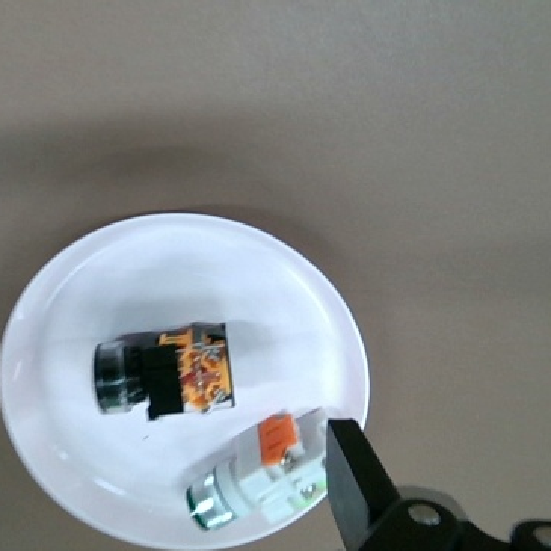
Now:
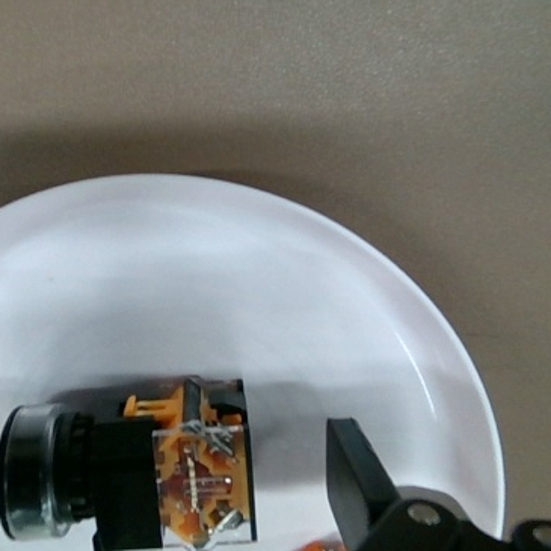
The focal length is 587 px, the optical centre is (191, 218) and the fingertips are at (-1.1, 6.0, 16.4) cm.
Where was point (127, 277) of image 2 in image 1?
[157, 267]
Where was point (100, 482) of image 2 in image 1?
[149, 378]
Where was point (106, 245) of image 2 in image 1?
[144, 250]
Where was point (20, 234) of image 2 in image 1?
[96, 247]
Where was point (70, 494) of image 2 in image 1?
[134, 387]
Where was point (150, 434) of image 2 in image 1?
[174, 352]
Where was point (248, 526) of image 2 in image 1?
[230, 399]
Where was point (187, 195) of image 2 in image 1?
[190, 222]
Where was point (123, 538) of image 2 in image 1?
[163, 408]
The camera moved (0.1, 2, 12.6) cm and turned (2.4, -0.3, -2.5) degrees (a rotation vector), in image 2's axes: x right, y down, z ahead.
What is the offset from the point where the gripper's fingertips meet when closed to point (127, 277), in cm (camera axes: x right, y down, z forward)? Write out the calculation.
Match in image 1: (157, 267)
Lens distortion: small
With the camera's turn undone = (157, 267) rotated by (-2.4, 0.3, 2.5) degrees = (157, 290)
Shift in x = 157 - 127 = 30 px
Pixels from centre = 157 - 191 = -34 px
Depth = (focal length * move right - pixels from centre * move ahead) / shift = (587 * 0.1 - (-34) * 12.6) / 30 = (58.7 - (-428.4)) / 30 = 487.1 / 30 = 16.2 cm
Right of the camera = (x - centre x) * depth / focal length = (127 - 191) * 16.2 / 587 = -1.8 cm
Down from the camera = (y - centre y) * depth / focal length = (277 - 218) * 16.2 / 587 = 1.6 cm
From the fingertips = (right, down, depth) - fingertips = (-1.8, 1.6, 16.2) - (-1.1, 6.0, 16.4) = (-0.7, -4.4, -0.2) cm
Between the fingers? no
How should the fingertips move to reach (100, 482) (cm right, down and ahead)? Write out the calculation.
Match in image 1: (149, 378)
Lens distortion: small
With the camera's turn undone = (149, 378) rotated by (-2.4, 0.3, 2.5) degrees = (144, 403)
Shift in y = 403 - 482 = -79 px
Pixels from centre = 403 - 218 = 185 px
Depth = (focal length * move down - pixels from centre * move ahead) / shift = (587 * 2 - 185 * 12.6) / (-79) = (1174 - 2331) / (-79) = -1157 / (-79) = 14.6 cm
Right of the camera = (x - centre x) * depth / focal length = (100 - 191) * 14.6 / 587 = -2.3 cm
Down from the camera = (y - centre y) * depth / focal length = (482 - 218) * 14.6 / 587 = 6.6 cm
From the fingertips = (right, down, depth) - fingertips = (-2.3, 6.6, 14.6) - (-1.1, 6.0, 16.4) = (-1.2, 0.6, -1.8) cm
Between the fingers? yes
